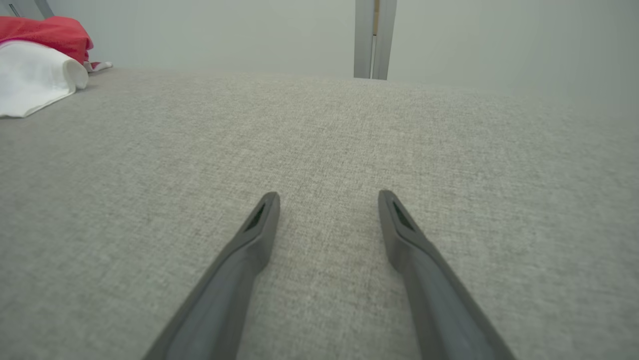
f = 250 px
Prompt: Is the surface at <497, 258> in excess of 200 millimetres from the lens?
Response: No

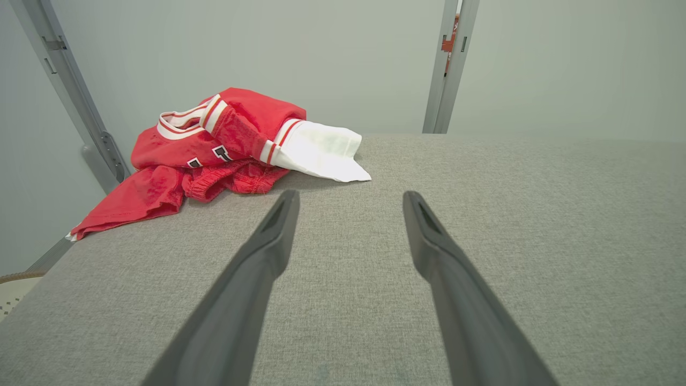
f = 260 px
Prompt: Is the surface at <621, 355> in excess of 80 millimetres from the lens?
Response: Yes

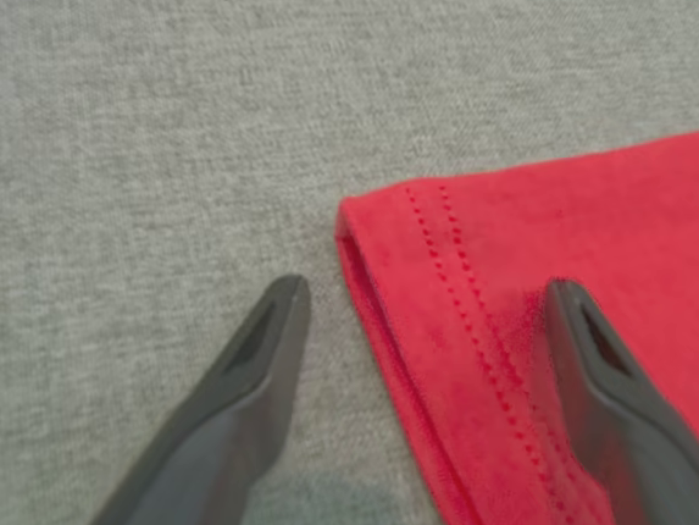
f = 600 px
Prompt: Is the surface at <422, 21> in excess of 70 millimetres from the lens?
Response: Yes

